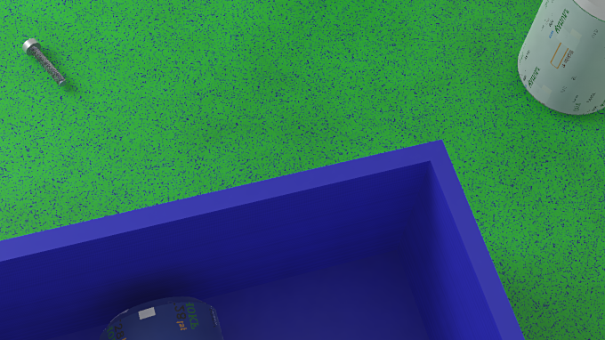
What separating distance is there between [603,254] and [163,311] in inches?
11.38

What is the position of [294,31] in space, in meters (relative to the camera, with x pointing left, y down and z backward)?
(0.006, -0.099, -0.668)

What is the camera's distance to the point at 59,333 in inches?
21.50

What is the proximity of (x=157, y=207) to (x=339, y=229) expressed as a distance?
11.6cm

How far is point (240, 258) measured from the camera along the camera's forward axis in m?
0.528

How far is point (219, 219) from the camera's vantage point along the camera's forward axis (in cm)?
47.5

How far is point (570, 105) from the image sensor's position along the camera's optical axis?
25.01 inches

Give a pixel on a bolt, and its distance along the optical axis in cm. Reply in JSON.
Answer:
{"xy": [35, 51], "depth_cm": 63.6}

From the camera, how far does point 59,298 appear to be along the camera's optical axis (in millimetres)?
503

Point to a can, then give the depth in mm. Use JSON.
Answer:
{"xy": [595, 22], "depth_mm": 561}

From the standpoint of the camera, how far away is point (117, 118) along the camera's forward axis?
625mm

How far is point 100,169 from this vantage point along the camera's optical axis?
606 millimetres

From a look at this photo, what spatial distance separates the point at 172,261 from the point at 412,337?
0.157 m

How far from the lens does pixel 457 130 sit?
638 millimetres

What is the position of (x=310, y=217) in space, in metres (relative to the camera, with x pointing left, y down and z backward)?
(-0.005, 0.026, -0.506)

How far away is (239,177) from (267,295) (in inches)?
3.32
